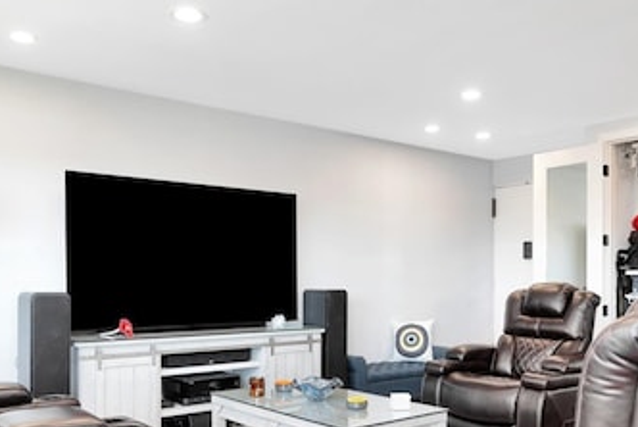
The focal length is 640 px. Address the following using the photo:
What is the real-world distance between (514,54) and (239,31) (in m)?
1.66

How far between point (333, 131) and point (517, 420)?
10.5 feet

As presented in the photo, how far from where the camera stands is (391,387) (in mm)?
5155

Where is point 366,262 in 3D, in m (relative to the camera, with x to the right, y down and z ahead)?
(0.46, 0.48, 6.10)

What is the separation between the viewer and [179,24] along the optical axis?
3593 mm

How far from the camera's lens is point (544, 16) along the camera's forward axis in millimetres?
3398

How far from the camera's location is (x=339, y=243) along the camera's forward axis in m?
5.92

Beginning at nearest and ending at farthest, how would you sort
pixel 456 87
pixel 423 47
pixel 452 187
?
pixel 423 47, pixel 456 87, pixel 452 187

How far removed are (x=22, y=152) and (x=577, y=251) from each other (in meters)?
4.48

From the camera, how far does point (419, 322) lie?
18.9 feet

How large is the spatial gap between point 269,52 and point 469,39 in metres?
1.18

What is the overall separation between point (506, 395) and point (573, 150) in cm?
267

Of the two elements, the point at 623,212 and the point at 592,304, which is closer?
the point at 592,304

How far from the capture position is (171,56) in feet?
13.4

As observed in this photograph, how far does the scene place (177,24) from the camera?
3593mm

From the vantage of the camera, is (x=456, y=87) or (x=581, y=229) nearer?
(x=456, y=87)

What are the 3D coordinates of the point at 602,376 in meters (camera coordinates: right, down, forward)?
(0.65, 0.37, 1.42)

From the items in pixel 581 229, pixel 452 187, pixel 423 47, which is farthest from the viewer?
pixel 452 187

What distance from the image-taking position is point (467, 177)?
7122 mm

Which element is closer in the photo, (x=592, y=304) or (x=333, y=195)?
(x=592, y=304)

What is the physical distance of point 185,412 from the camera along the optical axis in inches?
174

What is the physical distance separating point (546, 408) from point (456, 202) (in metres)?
3.60

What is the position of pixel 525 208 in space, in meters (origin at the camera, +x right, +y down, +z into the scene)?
(2.28, -0.04, 6.99)
